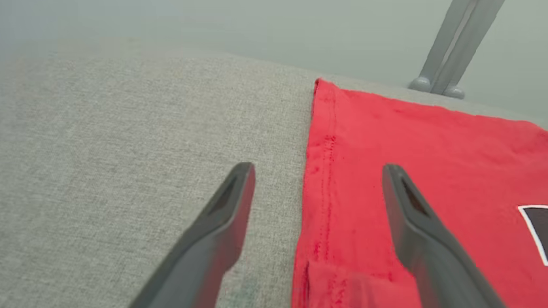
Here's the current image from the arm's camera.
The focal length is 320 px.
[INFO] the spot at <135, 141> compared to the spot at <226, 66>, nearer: spot at <135, 141>
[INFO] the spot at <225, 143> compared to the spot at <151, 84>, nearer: spot at <225, 143>
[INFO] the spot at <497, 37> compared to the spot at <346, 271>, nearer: spot at <346, 271>
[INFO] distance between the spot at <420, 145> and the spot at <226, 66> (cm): 18.4
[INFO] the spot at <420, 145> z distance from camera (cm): 23.2
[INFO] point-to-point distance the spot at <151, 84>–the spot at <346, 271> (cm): 20.9
